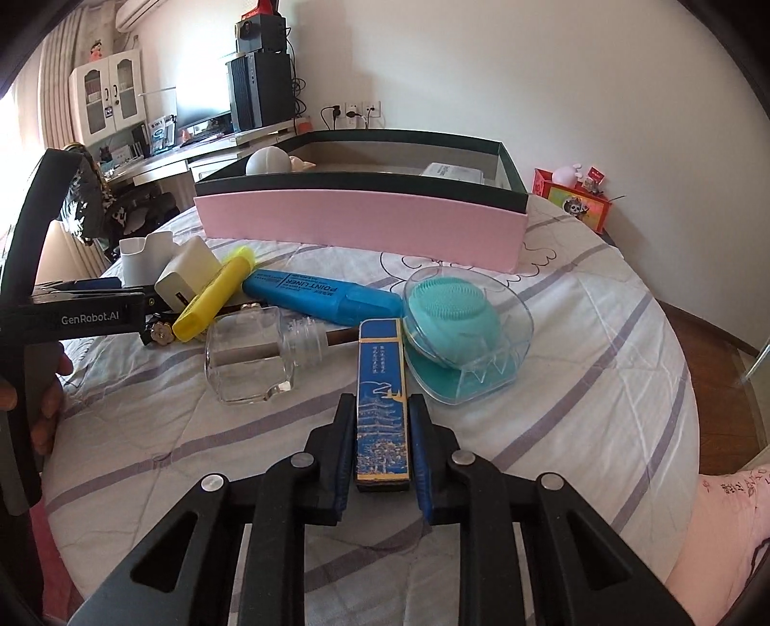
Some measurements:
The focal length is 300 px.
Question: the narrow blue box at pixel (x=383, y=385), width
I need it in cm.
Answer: I'd put it at 1.8 centimeters.

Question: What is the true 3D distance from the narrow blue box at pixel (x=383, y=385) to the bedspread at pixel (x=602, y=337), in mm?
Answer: I'd say 141 millimeters.

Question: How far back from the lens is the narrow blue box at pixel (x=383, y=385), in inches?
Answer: 4.4 inches from the camera.

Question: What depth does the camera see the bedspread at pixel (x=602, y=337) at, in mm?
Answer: 145 millimeters.

